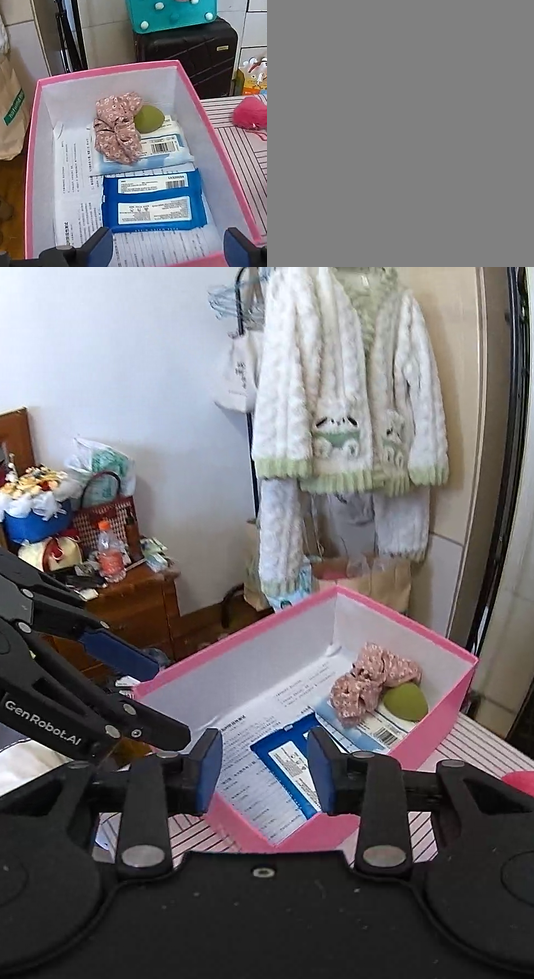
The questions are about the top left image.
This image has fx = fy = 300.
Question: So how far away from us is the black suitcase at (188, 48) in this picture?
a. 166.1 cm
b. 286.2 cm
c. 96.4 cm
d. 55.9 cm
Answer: c. 96.4 cm

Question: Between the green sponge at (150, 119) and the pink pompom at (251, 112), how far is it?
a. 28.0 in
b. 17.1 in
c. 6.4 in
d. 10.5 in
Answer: c. 6.4 in

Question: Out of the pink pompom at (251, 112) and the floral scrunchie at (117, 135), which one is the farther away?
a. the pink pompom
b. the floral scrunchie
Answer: a. the pink pompom

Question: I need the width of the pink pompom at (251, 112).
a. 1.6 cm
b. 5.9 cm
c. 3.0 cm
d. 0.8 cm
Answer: b. 5.9 cm

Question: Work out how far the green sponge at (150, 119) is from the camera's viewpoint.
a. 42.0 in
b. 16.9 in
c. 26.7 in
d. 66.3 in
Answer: b. 16.9 in

